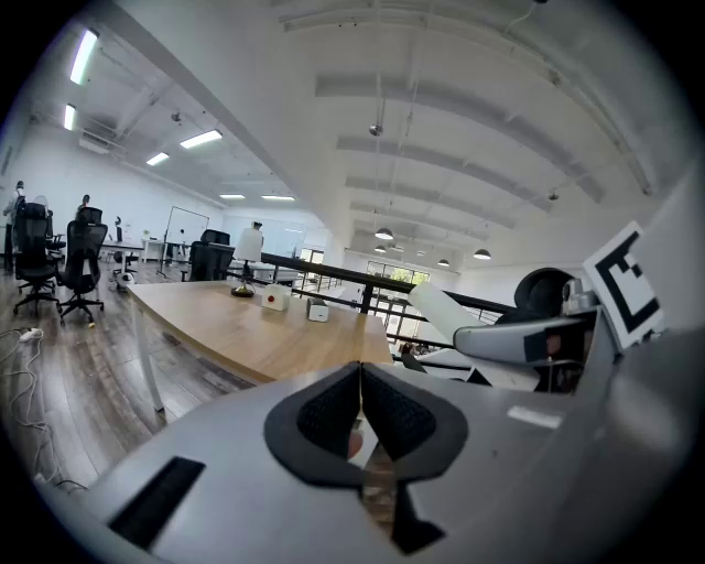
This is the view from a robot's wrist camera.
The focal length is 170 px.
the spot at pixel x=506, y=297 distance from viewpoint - 152.2 in
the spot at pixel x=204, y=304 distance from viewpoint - 22.3 in
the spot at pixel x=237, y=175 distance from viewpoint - 157.7 in
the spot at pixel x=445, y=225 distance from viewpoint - 185.3 in
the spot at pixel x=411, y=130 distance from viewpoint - 89.0 in
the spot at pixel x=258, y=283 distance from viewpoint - 50.5 in
